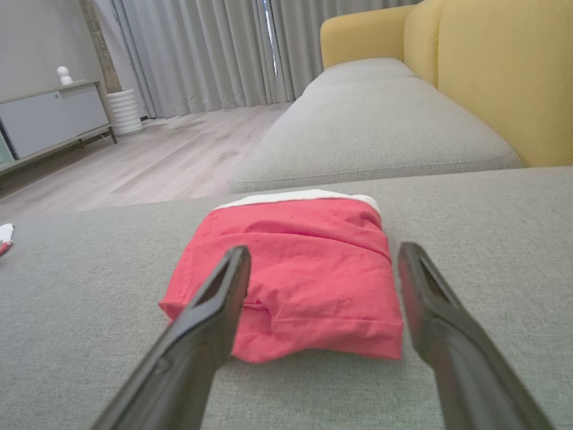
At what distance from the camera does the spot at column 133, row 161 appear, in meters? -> 2.459 meters or so.
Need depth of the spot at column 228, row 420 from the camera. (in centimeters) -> The depth is 19.9 centimeters.
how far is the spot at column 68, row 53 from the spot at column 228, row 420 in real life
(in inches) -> ~143.4 inches
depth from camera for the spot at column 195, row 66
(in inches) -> 150.3 inches, roughly.
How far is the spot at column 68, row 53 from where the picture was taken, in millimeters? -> About 3088 millimeters.
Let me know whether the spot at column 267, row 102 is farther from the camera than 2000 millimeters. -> yes
